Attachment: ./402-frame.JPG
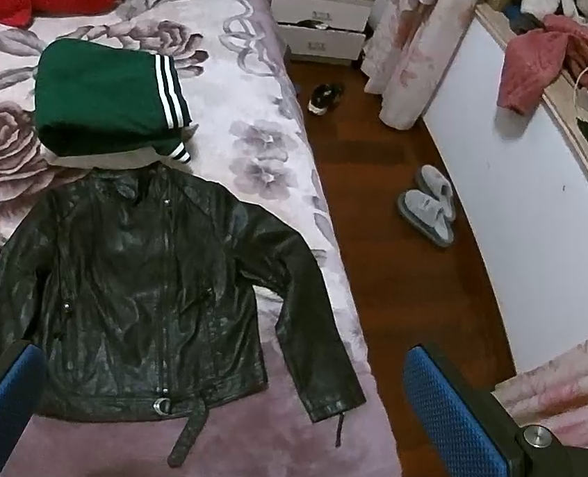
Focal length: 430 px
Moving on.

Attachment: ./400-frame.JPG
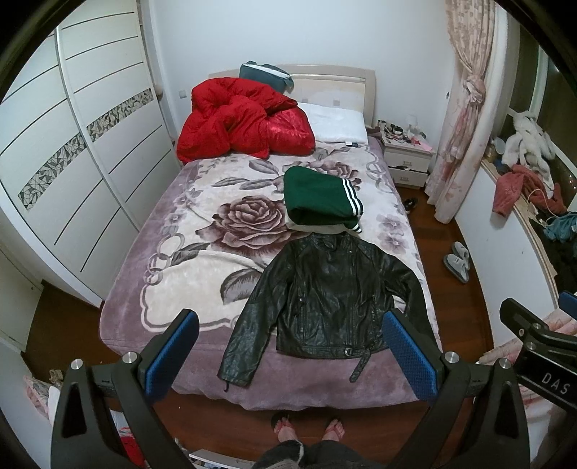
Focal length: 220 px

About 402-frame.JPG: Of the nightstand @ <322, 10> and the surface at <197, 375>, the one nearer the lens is the surface at <197, 375>.
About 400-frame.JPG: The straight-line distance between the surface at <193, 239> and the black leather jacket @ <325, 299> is 62.7 cm.
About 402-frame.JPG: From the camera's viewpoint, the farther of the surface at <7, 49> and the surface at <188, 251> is the surface at <7, 49>.
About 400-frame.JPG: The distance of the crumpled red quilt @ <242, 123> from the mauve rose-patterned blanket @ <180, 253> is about 87.2 cm.
